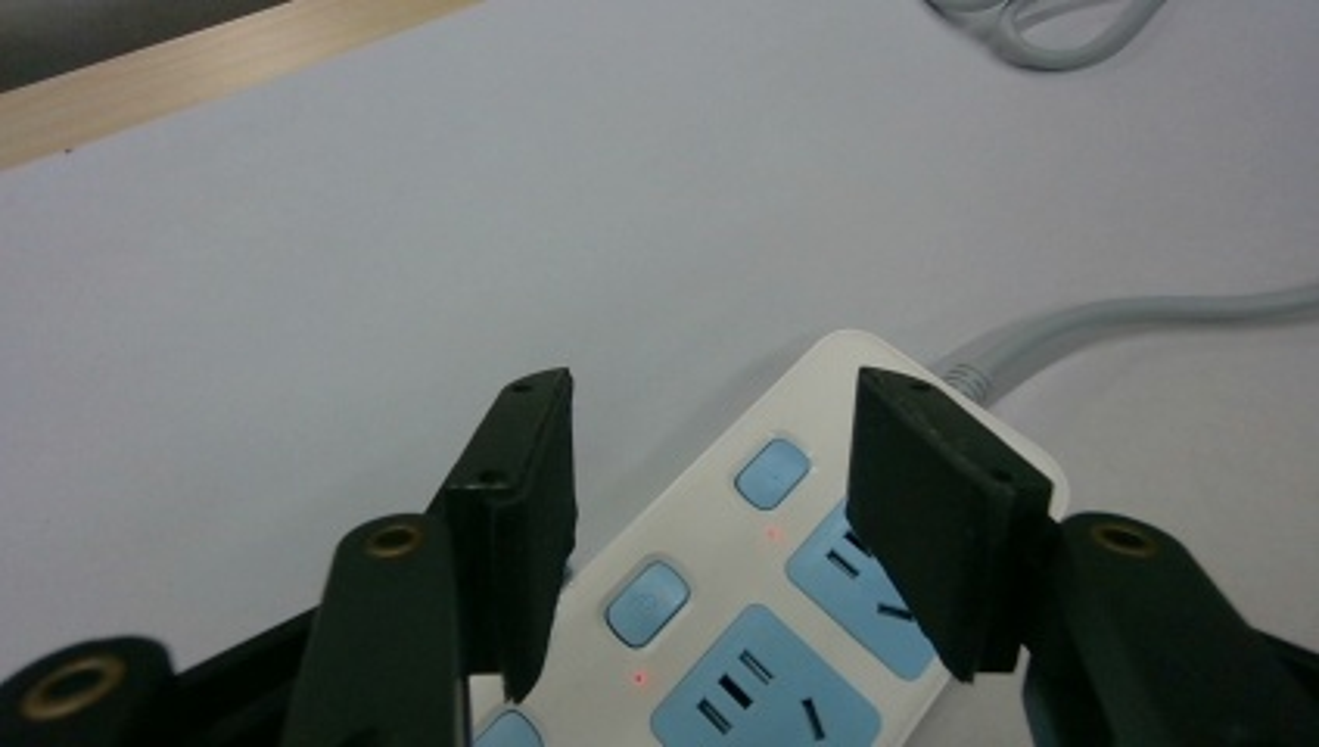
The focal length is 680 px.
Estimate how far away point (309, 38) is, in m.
0.320
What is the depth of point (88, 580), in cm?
17.8
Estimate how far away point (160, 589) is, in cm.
17.7
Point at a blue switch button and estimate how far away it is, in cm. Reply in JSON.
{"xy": [648, 602], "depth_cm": 14.6}
